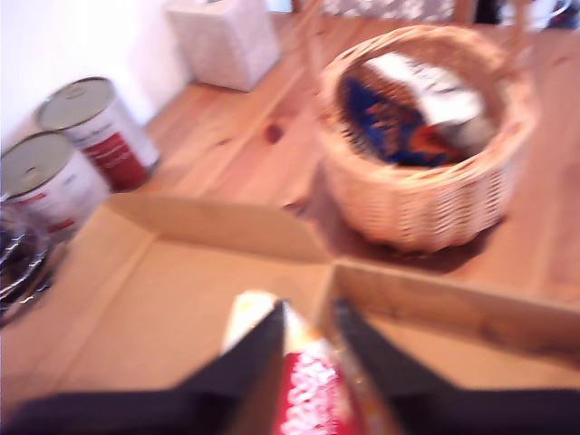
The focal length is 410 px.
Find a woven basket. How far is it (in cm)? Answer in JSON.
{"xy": [411, 208], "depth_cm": 35.4}
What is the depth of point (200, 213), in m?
0.371
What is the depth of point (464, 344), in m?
0.344
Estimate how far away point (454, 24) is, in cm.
63.5
